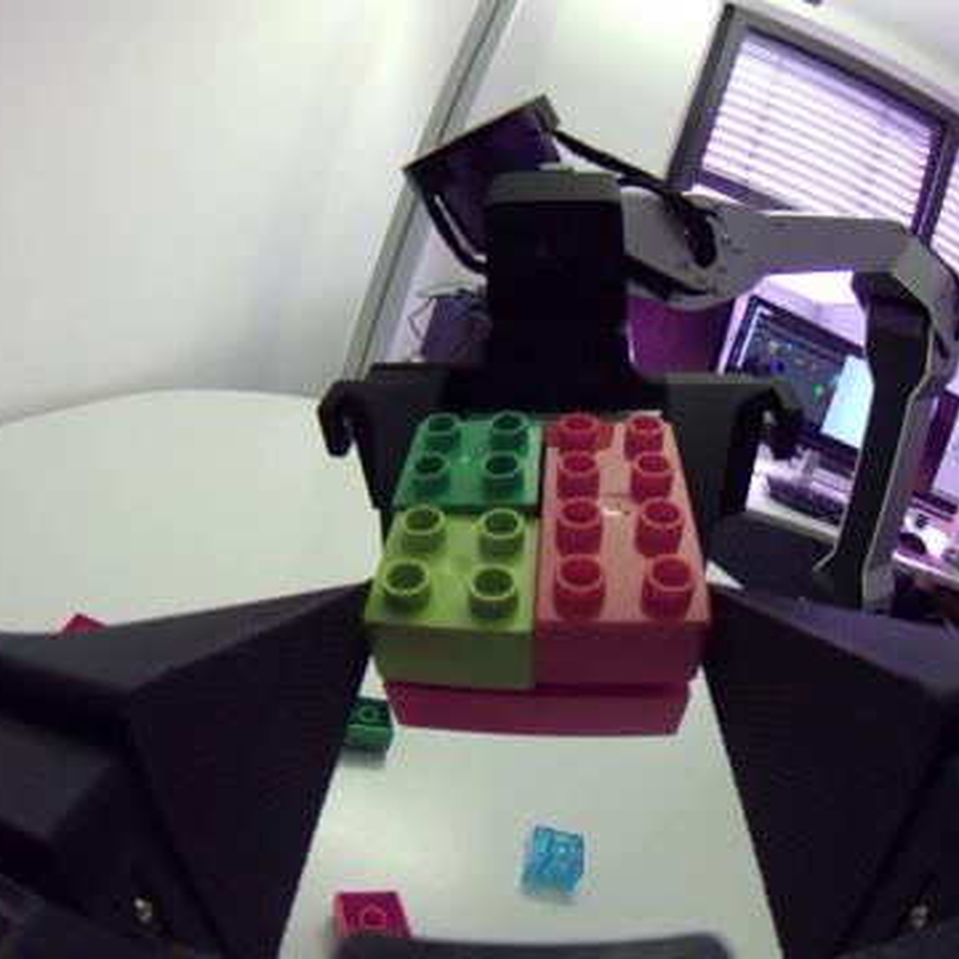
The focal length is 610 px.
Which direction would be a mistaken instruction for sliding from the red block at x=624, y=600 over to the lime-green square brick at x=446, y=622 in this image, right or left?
right

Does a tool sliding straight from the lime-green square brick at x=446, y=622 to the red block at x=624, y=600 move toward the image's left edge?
no

